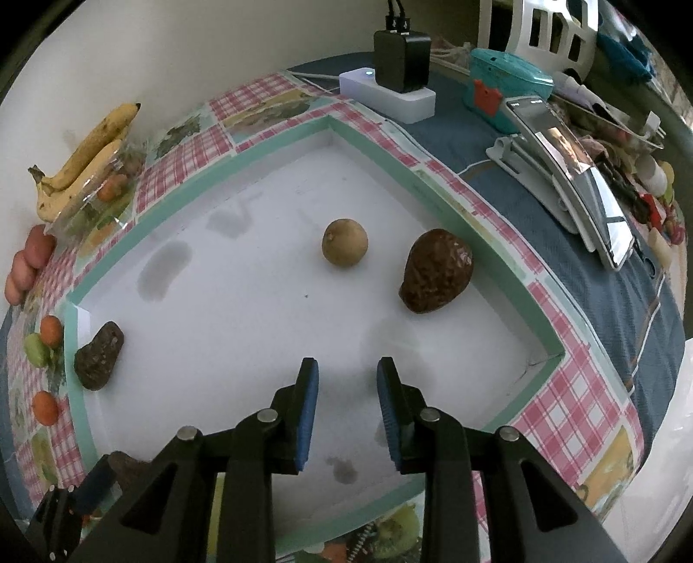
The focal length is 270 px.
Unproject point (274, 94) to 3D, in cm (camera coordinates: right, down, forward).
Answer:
(-9.9, -28.4, 28.3)

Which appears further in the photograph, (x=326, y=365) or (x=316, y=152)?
(x=316, y=152)

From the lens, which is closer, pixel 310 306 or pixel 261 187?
pixel 310 306

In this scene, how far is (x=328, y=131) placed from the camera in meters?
0.191

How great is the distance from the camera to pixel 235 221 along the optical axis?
181 mm

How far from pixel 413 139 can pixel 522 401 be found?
219 millimetres

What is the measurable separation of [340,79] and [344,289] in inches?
10.66

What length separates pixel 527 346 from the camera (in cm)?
12.1

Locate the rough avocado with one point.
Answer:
(98, 361)

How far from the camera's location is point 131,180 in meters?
0.248

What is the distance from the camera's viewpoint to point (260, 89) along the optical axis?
29.8 cm

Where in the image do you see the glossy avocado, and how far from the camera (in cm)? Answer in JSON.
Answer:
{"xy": [435, 270], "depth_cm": 12.0}

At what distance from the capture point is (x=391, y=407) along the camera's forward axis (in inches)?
3.33

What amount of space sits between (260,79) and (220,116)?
12.0 centimetres

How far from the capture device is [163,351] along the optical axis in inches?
5.76

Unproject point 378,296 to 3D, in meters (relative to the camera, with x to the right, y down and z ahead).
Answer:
(0.019, -0.001, 0.146)

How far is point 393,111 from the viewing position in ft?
0.715

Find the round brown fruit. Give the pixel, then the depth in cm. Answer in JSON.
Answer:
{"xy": [345, 242], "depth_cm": 13.7}

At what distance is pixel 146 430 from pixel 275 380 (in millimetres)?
108

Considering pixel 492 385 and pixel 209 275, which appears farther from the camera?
pixel 209 275
